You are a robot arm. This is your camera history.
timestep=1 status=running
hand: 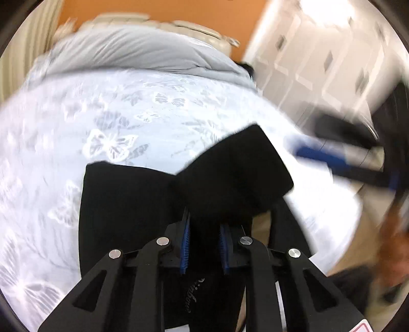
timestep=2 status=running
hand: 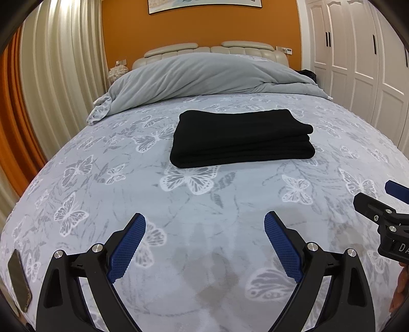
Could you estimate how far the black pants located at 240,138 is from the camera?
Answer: Approximately 288 mm.
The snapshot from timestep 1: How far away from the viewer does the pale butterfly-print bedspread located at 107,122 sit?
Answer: Approximately 311 mm.
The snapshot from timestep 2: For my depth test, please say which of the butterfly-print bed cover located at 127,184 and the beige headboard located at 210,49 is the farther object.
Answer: The beige headboard.
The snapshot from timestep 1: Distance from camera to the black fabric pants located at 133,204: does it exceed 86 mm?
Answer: Yes.
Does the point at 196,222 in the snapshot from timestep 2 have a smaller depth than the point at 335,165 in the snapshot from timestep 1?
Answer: No.
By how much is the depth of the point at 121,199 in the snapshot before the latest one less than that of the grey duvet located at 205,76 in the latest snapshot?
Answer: 602 mm.
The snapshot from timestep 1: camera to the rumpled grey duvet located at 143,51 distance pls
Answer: Approximately 612 mm.
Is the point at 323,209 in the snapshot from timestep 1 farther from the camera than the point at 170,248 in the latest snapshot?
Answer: Yes.
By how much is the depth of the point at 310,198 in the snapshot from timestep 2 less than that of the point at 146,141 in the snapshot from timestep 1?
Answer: 92 mm.
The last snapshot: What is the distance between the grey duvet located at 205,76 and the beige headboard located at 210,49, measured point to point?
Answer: Approximately 1079 mm.
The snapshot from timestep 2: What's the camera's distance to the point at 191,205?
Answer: Approximately 237 mm.
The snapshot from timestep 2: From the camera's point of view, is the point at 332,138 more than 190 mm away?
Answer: Yes.
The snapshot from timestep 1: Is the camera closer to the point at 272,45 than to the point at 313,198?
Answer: No.
